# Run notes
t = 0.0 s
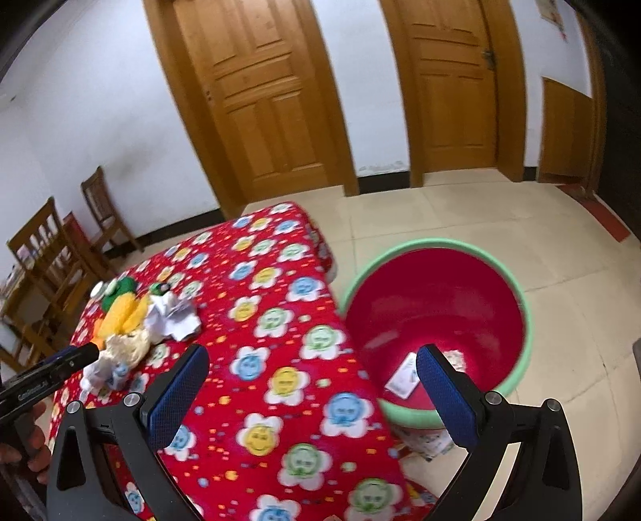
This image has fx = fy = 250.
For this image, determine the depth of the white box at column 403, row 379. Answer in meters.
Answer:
Its depth is about 0.41 m.
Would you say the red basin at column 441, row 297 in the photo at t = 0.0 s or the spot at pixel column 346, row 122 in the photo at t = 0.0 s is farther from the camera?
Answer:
The spot at pixel column 346, row 122 in the photo at t = 0.0 s sits farther back.
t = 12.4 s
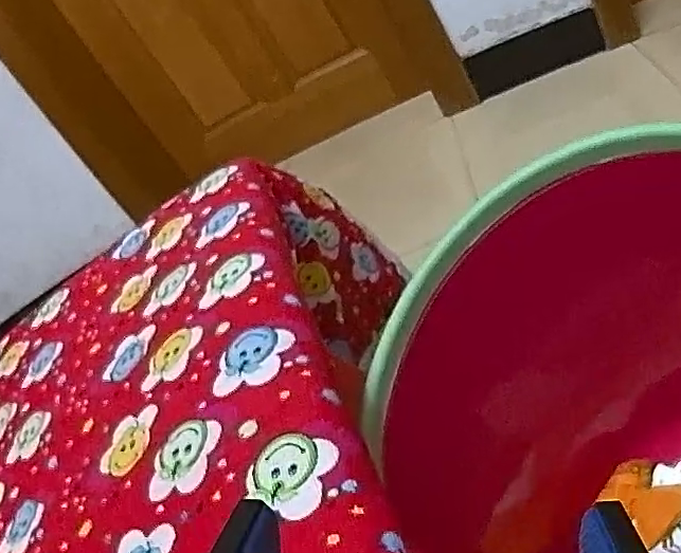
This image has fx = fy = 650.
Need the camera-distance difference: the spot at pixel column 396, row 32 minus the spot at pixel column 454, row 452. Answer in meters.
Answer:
by 1.33 m
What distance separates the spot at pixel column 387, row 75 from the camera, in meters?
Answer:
1.72 m or so.
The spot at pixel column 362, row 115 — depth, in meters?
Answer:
Estimated at 1.80 m.
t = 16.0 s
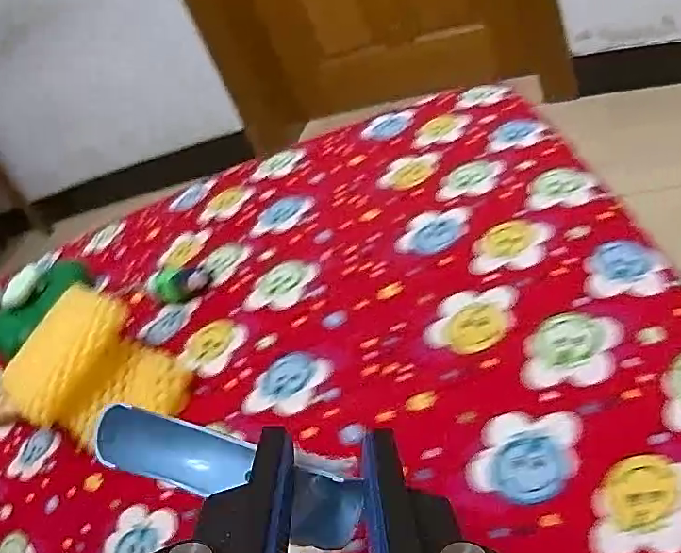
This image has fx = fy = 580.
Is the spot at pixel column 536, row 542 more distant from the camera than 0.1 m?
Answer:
yes
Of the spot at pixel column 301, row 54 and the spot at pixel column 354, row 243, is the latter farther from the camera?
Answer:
no
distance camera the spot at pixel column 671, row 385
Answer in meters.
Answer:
Depth: 0.18 m.
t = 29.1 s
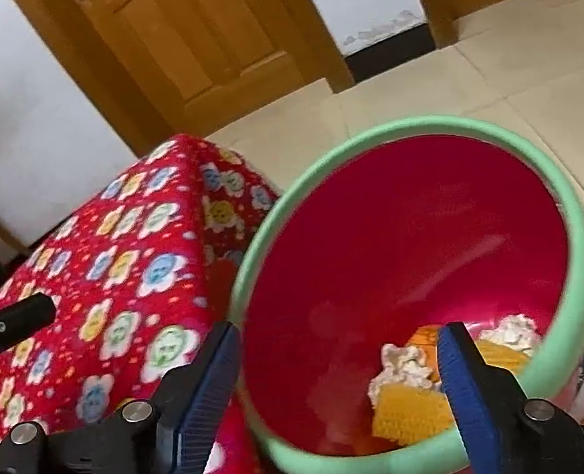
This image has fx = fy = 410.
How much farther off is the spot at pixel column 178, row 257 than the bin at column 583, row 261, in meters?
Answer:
By about 0.14 m.
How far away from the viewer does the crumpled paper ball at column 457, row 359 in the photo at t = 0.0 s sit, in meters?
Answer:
Depth: 0.37 m.
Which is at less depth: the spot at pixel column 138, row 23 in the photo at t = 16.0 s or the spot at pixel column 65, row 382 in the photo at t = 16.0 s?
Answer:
Looks like the spot at pixel column 65, row 382 in the photo at t = 16.0 s.
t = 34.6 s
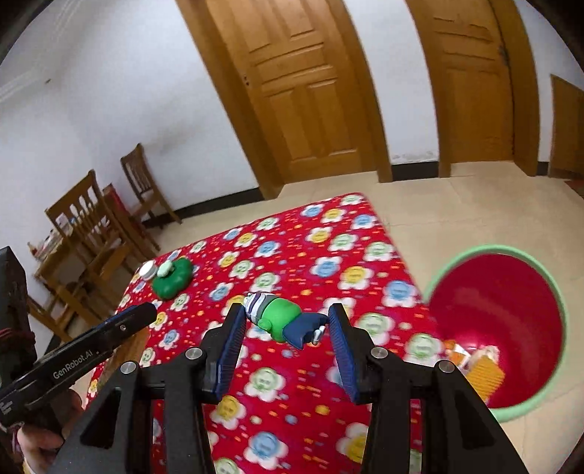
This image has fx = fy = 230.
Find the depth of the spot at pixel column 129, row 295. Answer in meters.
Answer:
I'd estimate 0.41 m.
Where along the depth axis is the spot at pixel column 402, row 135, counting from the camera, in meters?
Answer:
Close to 1.23 m.
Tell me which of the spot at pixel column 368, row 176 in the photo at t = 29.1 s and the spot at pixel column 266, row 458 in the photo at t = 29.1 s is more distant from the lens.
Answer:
It's the spot at pixel column 368, row 176 in the photo at t = 29.1 s.
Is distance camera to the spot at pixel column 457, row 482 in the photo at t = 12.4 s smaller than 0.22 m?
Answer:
no
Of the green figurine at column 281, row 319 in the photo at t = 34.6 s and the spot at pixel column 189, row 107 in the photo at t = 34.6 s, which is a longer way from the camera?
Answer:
Probably the spot at pixel column 189, row 107 in the photo at t = 34.6 s.
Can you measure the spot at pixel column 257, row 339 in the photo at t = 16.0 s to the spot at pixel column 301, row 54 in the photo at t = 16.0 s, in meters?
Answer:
~1.64 m
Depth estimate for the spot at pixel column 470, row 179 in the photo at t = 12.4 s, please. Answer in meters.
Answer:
About 1.34 m from the camera.
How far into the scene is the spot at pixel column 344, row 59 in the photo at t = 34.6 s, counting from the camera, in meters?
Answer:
Approximately 1.14 m.
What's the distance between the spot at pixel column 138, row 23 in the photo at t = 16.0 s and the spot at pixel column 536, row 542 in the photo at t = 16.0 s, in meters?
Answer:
~1.74 m
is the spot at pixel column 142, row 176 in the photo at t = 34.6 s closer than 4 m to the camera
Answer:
yes
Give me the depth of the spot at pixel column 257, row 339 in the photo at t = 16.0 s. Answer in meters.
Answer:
It's roughly 0.29 m from the lens.
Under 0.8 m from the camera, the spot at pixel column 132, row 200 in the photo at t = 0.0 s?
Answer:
no
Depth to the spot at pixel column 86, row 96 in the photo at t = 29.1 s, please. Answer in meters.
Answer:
I'd estimate 1.50 m.
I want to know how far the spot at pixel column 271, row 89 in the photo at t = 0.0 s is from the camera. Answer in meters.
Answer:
The camera is 1.25 m from the spot at pixel column 271, row 89 in the photo at t = 0.0 s.
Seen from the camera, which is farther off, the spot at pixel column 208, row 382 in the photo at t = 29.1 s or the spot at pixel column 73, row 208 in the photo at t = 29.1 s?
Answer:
That would be the spot at pixel column 73, row 208 in the photo at t = 29.1 s.
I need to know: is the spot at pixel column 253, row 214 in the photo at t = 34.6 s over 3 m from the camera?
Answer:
no
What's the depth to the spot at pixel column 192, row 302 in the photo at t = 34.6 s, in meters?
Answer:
The depth is 0.33 m.
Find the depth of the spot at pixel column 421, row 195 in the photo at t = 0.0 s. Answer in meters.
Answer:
I'd say 1.40 m.
